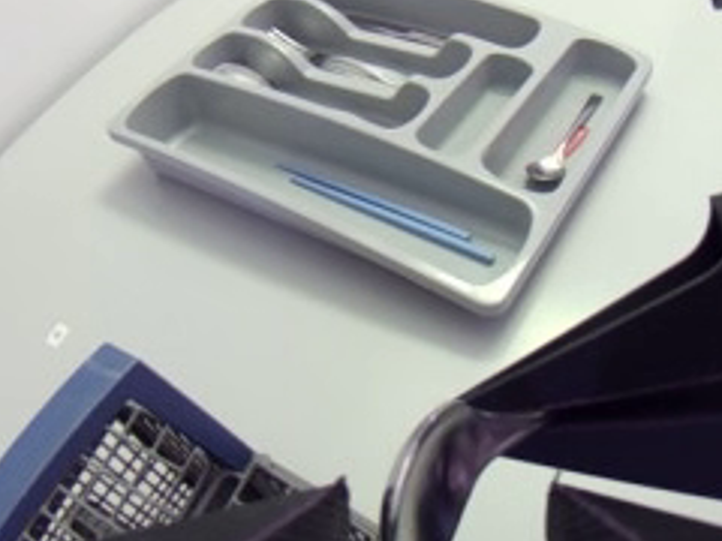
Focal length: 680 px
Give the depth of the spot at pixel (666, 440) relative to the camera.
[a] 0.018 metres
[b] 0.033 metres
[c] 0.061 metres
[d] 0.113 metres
d
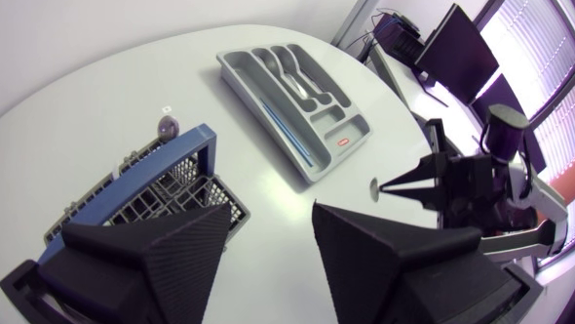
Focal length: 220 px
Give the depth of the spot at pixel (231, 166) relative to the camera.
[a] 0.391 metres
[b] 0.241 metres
a
